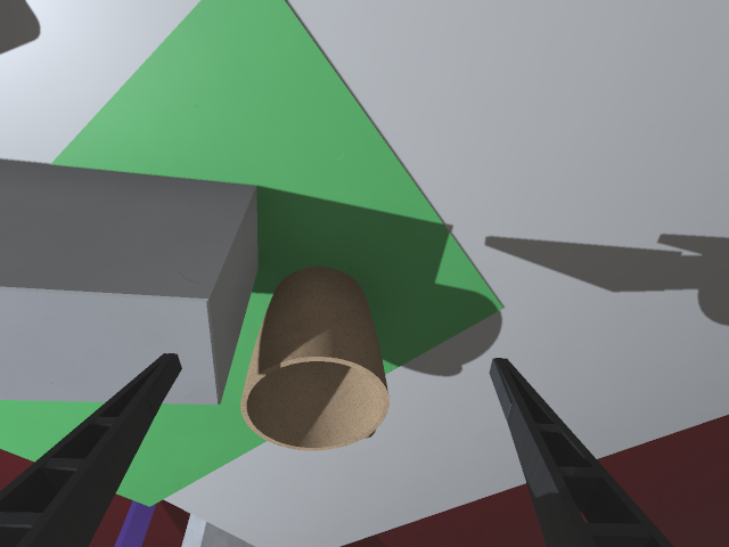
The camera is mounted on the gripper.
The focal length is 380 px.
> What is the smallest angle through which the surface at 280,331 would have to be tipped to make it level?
88 deg
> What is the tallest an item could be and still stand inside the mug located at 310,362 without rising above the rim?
86mm
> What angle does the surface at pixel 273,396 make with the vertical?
2 deg
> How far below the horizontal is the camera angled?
56 deg
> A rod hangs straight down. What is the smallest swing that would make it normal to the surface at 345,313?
87 deg
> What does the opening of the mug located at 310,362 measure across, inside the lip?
73mm
